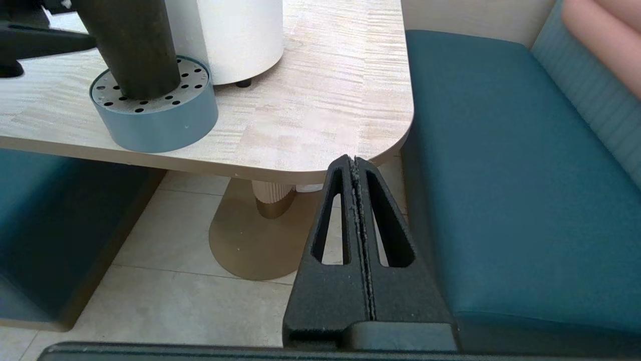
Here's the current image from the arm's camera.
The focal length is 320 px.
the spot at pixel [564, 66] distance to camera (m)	1.106
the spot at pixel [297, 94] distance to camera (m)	0.423
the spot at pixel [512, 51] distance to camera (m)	1.213
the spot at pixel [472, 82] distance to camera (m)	1.040
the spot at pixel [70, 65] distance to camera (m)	0.443
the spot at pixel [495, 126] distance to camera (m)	0.883
